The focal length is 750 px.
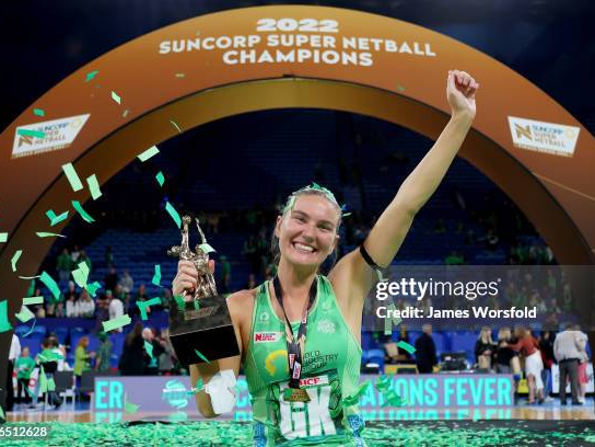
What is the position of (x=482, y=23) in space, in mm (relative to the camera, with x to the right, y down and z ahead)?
(7192, -7743, 29058)

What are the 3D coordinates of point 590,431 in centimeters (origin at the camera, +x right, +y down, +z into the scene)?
(312, 221, 799)

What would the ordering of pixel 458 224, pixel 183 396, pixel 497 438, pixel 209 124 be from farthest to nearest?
1. pixel 209 124
2. pixel 458 224
3. pixel 183 396
4. pixel 497 438

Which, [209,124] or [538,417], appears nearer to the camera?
[538,417]

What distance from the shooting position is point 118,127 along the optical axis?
310 inches

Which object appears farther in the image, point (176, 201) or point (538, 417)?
point (176, 201)

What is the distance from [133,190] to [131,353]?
47.1ft

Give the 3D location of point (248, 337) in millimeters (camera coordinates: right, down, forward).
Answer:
(-183, 430, 2826)

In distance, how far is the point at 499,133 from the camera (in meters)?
8.09

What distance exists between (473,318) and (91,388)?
768 centimetres

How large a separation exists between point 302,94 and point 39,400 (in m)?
10.9

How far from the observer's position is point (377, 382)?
10.7 feet

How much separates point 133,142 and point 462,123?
228 inches

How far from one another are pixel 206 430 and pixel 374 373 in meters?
5.36

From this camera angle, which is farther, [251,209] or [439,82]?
[251,209]

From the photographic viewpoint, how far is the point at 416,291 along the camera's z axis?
9.99 meters

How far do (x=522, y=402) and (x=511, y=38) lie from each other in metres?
18.4

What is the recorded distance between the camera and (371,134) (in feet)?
99.1

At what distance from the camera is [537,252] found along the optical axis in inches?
830

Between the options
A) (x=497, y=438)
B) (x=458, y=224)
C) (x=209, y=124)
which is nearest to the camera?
(x=497, y=438)

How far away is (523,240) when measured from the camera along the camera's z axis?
23.1 meters

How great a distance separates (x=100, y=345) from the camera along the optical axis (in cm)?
1518

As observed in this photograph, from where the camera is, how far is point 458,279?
29.5ft
